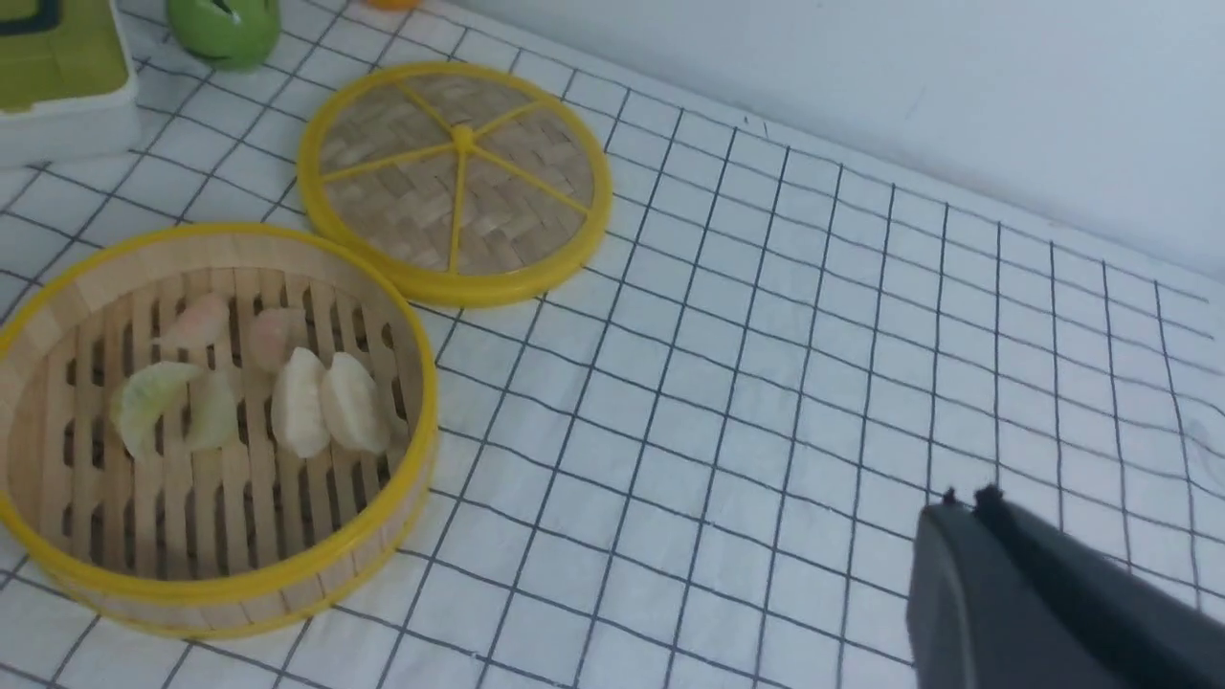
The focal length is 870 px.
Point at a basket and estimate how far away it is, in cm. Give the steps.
Location: (412, 451)
Opposite edges: (218, 223), (218, 638)
Size in the image = 638 - 223 = 415 px
Actual size ≈ 22.9 cm
Distance from the camera = focal length × actual size / size in the image = 870 × 22.9 / 415 = 48.0 cm
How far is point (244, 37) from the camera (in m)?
0.61
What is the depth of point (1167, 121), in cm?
65.3
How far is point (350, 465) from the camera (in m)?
0.48
